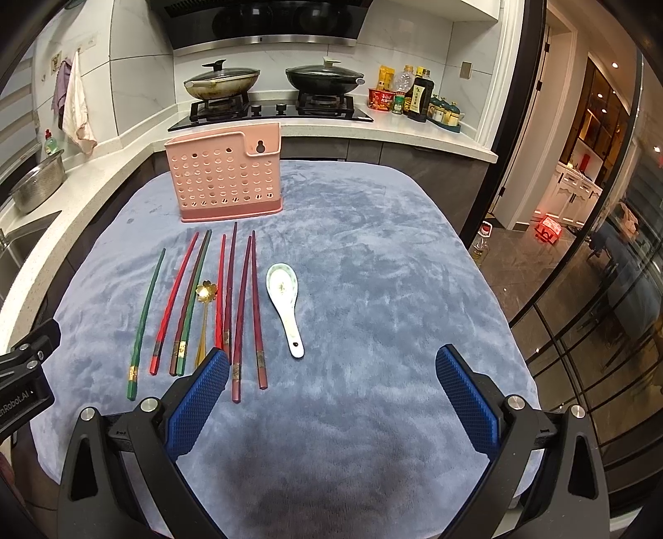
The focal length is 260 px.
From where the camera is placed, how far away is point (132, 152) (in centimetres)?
55.0

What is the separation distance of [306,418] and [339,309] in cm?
12.9

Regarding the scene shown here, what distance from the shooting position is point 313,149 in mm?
771

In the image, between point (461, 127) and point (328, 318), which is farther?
point (461, 127)

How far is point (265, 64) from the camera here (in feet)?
2.948

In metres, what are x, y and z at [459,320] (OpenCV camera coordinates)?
(0.156, 0.052, 0.288)

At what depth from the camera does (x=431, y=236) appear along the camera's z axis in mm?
399

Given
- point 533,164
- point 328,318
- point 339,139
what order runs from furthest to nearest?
1. point 533,164
2. point 339,139
3. point 328,318

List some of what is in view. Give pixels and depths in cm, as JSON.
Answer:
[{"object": "white ceramic soup spoon", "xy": [284, 303], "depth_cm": 28.9}]

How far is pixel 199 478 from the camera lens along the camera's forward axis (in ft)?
0.494

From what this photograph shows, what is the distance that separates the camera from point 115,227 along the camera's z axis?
37.5 cm

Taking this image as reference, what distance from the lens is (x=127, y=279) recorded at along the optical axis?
0.289m

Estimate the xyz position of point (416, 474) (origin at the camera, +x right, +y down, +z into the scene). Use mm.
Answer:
(75, 177, 172)

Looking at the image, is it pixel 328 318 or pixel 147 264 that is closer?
pixel 328 318

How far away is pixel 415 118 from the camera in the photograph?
97.3 centimetres

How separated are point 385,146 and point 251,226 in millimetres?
639

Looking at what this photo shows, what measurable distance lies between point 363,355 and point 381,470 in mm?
119

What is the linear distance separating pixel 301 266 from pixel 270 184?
15.4 cm
